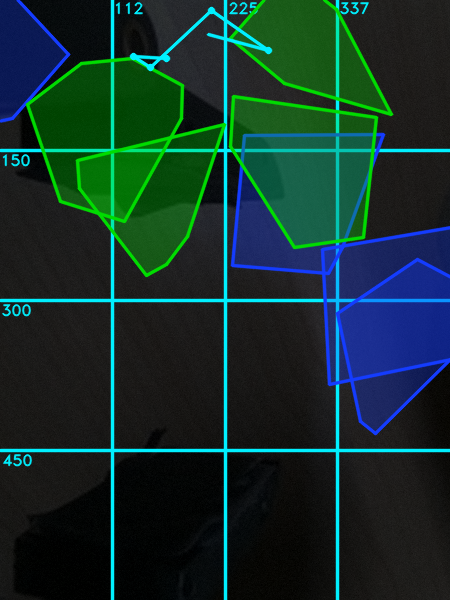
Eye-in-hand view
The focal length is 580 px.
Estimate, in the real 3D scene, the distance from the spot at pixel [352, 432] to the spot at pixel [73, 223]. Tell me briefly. Approximately 5.5 in.
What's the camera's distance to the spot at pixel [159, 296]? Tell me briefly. 7.0 in from the camera.
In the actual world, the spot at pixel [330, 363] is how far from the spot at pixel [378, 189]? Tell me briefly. They're about 2.6 in apart.
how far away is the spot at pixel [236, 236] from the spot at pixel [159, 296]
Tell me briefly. Close to 1.2 in.
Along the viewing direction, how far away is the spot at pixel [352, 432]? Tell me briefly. Estimated at 9.3 in.
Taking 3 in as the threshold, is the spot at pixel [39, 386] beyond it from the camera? Yes.
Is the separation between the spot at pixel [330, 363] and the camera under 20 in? Yes.
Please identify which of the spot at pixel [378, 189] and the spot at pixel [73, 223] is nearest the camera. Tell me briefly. The nearer one is the spot at pixel [73, 223].
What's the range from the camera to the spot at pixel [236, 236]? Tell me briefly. It's 7.2 in away.
